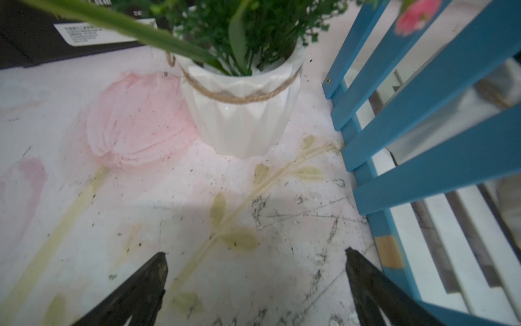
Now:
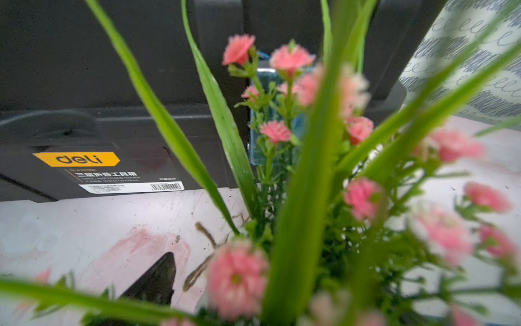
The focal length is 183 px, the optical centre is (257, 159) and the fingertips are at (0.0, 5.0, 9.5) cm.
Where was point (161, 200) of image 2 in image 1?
[140, 53]
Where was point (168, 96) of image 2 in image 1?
out of view
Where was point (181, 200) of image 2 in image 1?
[159, 50]
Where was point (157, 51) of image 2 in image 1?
out of view
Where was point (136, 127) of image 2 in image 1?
out of view
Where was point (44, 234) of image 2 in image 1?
[35, 89]
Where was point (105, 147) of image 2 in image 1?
out of view
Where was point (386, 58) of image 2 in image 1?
out of view
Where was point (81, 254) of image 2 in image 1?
[80, 96]
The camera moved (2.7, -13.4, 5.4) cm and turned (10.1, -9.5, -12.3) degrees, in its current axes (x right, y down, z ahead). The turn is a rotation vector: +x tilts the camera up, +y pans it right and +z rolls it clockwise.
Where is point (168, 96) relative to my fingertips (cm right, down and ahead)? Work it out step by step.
Same point in image 1: out of view, so can't triangulate
Depth by eye ≈ 9.7 cm
Right of the camera ≈ -4.7 cm
Down from the camera ≈ -3.1 cm
Offset = (right, down, depth) − fingertips = (-4.7, -3.1, 9.7) − (0.0, 5.0, 9.5) = (-4.7, -8.1, 0.2) cm
Is that point where the fingertips would close? no
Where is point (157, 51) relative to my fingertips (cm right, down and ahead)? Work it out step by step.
Same point in image 1: out of view, so can't triangulate
Depth by eye ≈ 7.9 cm
Right of the camera ≈ -4.3 cm
Down from the camera ≈ -4.4 cm
Offset = (right, down, depth) − fingertips = (-4.3, -4.4, 7.9) − (0.0, 5.0, 9.5) = (-4.3, -9.4, -1.6) cm
Is that point where the fingertips would close? no
